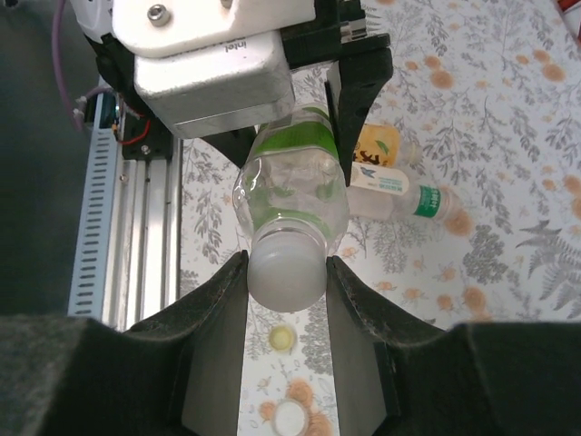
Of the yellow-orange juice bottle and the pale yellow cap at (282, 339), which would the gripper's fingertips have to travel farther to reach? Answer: the yellow-orange juice bottle
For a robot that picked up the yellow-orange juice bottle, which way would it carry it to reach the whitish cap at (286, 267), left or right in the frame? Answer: left
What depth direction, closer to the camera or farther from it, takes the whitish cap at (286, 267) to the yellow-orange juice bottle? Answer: farther
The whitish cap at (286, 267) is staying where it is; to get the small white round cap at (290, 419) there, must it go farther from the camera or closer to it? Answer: closer
